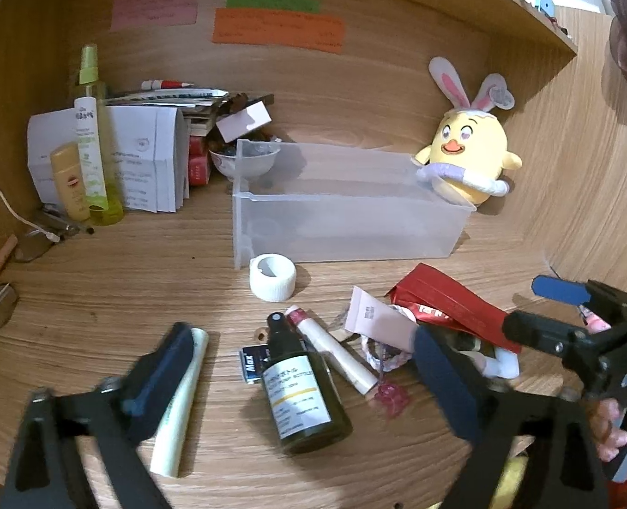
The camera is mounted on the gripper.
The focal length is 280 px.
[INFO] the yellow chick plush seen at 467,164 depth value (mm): 394
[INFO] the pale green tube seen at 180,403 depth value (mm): 140
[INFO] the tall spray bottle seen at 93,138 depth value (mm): 218
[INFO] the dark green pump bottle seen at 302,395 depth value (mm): 133
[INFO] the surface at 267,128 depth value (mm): 436
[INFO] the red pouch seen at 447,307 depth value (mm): 214
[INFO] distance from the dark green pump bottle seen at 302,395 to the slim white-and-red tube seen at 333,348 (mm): 60
